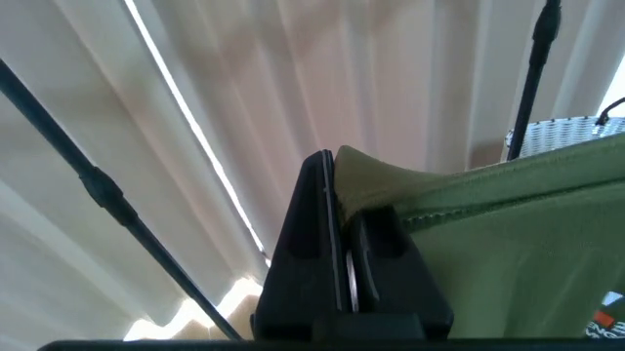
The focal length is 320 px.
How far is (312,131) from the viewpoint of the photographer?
848mm

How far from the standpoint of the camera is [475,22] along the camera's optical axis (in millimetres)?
807

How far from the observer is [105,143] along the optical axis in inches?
26.72

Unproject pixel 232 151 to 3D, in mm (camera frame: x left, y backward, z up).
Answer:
(189, -794, 56)

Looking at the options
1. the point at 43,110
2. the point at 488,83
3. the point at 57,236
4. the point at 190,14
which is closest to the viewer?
the point at 43,110

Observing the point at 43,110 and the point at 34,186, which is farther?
the point at 34,186

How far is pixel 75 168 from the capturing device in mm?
376

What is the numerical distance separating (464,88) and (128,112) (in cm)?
88.7

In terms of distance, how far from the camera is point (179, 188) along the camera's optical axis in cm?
84.5

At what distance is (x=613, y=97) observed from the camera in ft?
3.74

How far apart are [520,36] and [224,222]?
990 millimetres

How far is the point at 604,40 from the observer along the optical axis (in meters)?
1.00

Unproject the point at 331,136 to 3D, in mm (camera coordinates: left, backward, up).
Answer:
(-62, -869, 104)

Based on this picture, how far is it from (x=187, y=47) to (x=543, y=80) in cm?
107.8

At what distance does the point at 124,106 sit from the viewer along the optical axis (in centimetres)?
67.6

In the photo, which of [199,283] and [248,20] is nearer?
[248,20]

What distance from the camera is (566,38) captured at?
0.94 meters

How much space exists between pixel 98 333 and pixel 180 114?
0.86 m

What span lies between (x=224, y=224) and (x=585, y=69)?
1285 mm

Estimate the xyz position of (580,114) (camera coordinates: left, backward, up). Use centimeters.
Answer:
(-102.2, -117.8, 22.3)

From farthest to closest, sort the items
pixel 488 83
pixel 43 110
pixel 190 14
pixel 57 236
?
1. pixel 488 83
2. pixel 57 236
3. pixel 190 14
4. pixel 43 110

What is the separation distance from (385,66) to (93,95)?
2.157 feet

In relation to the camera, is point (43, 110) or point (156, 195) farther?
point (156, 195)
